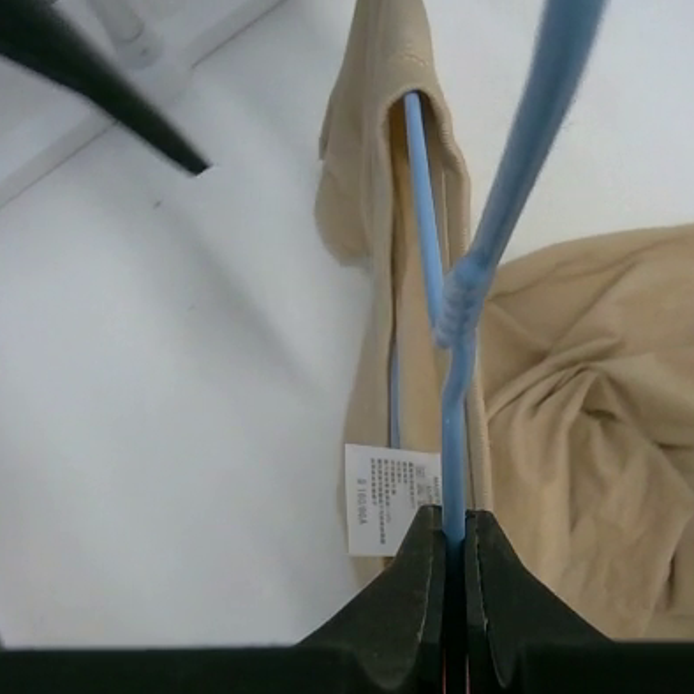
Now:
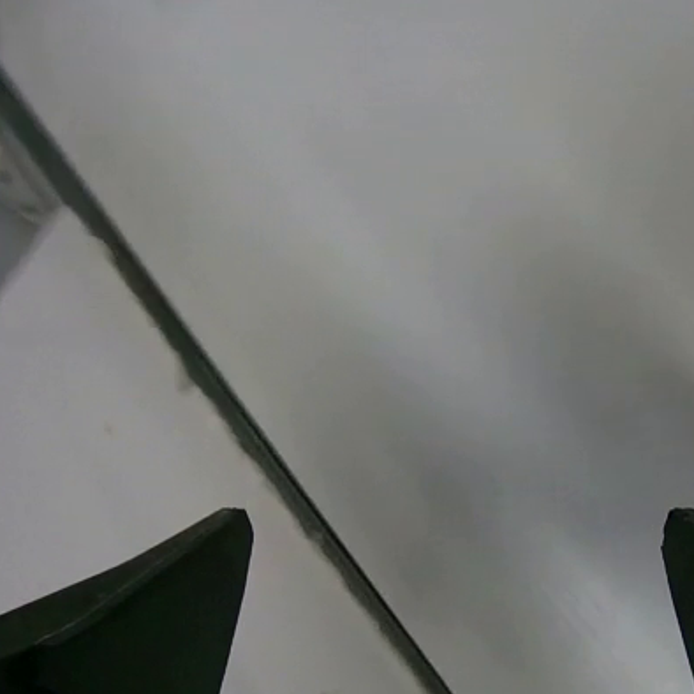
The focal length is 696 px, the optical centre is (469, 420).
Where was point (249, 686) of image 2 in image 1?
out of view
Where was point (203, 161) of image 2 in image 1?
[72, 554]
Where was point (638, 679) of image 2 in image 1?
out of view
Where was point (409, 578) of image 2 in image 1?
out of view
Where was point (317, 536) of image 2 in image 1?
out of view
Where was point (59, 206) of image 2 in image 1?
out of view
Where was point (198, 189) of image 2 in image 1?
[62, 576]
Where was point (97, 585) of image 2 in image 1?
on the gripper
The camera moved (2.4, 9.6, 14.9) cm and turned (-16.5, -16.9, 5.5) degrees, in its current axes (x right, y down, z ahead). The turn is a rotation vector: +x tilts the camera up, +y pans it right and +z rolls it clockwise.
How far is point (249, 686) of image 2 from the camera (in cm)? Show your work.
In image 1: out of view, so can't triangulate
Depth ≈ 33.4 cm
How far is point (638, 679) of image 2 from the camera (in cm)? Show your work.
In image 1: out of view, so can't triangulate
Depth ≈ 27.8 cm
